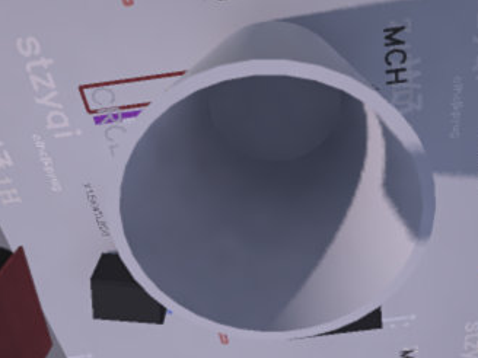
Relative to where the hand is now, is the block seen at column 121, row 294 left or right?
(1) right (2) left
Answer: 2
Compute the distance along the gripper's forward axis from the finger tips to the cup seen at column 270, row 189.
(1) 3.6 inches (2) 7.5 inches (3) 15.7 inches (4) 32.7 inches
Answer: 1
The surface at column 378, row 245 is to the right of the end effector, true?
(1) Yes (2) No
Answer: 1
